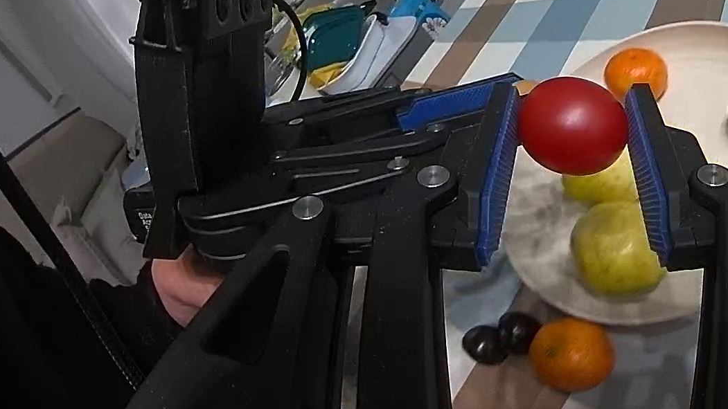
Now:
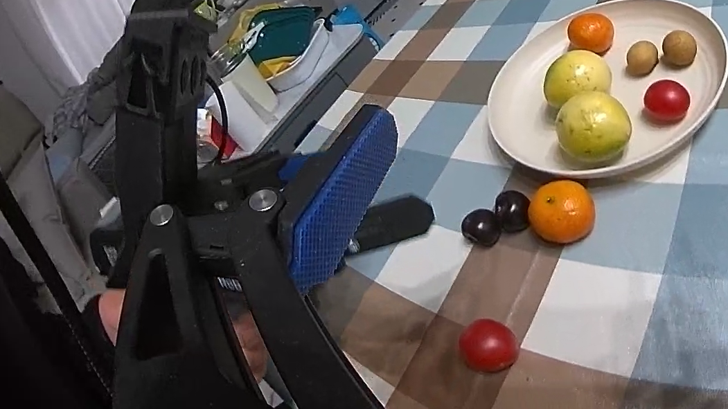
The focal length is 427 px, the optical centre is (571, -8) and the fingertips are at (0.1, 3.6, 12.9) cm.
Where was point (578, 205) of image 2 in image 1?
[589, 355]
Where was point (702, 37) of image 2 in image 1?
out of view
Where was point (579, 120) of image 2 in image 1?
[593, 257]
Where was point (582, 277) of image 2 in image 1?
out of view
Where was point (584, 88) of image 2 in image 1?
[608, 193]
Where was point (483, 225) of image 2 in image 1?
[485, 346]
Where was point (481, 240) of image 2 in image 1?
[483, 360]
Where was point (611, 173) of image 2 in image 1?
[636, 317]
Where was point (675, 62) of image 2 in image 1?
out of view
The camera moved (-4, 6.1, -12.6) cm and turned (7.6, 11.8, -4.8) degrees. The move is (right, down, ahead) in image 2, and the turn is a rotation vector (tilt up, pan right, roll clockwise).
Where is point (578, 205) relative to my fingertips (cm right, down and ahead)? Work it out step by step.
Match in image 1: (589, 355)
Lens distortion: too large to triangulate
Estimated depth ≈ 24.6 cm
Right of the camera ≈ 0.5 cm
Down from the camera ≈ 13.5 cm
Offset = (right, down, depth) - fingertips = (0.5, 13.5, 24.6) - (0.1, 3.6, 12.9) = (0.4, 9.9, 11.7) cm
Would closing now pinch that exact spot? no
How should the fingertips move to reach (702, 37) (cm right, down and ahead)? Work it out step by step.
Match in image 1: out of view, so can't triangulate
Estimated depth ≈ 36.9 cm
Right of the camera ≈ 11.7 cm
Down from the camera ≈ 4.1 cm
Offset = (right, down, depth) - fingertips = (11.7, 4.1, 36.9) - (0.1, 3.6, 12.9) = (11.6, 0.5, 24.0) cm
Would closing now pinch that exact spot? no
